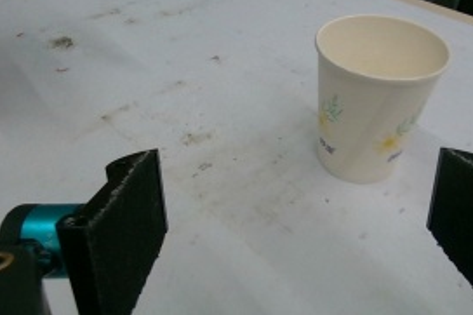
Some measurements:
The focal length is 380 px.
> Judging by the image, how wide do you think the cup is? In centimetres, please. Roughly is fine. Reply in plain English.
The cup measures 6 centimeters across.
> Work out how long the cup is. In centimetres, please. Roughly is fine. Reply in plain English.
End to end, the cup spans about 10 centimeters.
